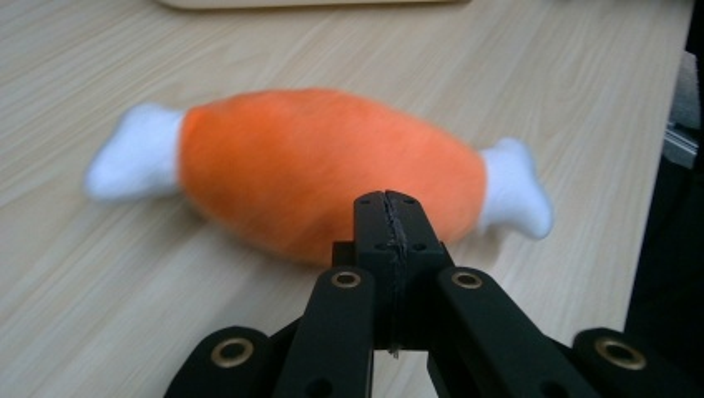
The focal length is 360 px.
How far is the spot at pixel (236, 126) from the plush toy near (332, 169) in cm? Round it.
4
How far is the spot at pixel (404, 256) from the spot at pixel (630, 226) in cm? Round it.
19
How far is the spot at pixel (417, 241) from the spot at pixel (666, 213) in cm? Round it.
34
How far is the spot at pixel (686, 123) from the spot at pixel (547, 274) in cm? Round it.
135
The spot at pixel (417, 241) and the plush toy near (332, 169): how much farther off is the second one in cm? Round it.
5
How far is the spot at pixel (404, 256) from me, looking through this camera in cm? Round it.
8
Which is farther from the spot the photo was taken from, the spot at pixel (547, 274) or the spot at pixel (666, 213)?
spot at pixel (666, 213)
